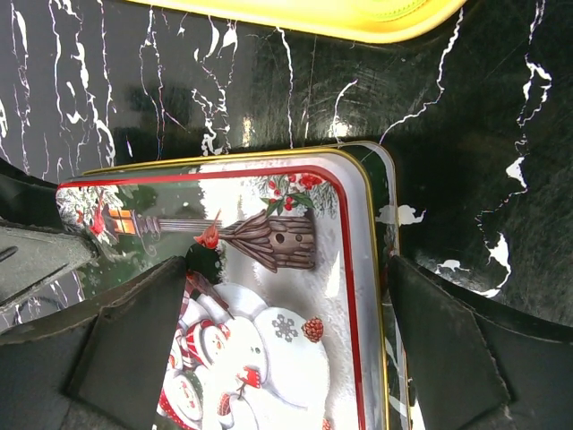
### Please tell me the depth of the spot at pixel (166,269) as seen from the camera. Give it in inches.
About 5.0 in

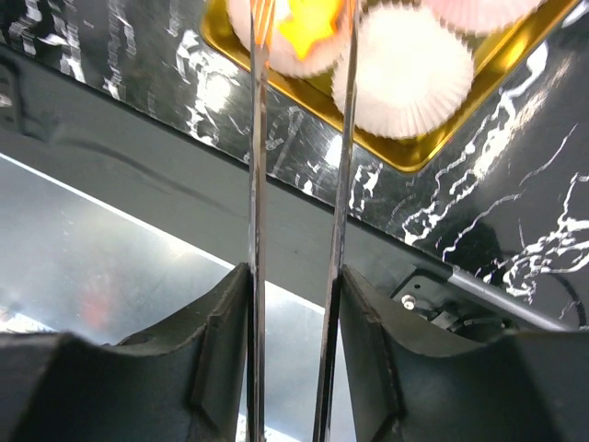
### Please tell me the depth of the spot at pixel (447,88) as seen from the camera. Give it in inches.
About 9.1 in

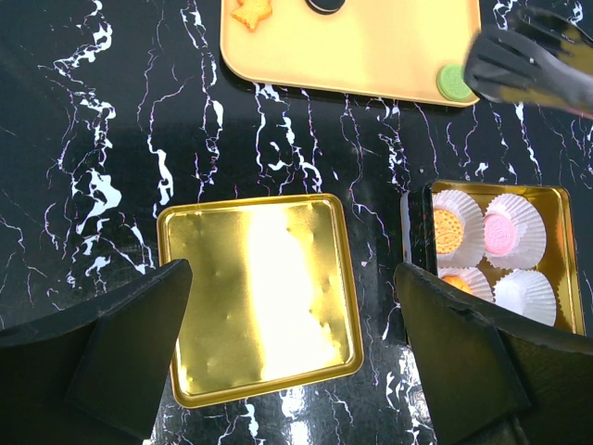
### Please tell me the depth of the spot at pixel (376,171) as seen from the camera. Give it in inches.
About 15.3 in

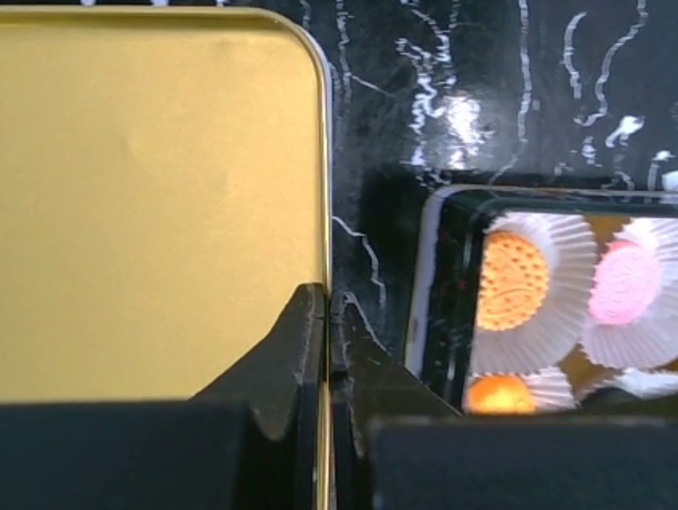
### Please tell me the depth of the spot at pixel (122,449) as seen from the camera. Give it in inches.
About 1.3 in

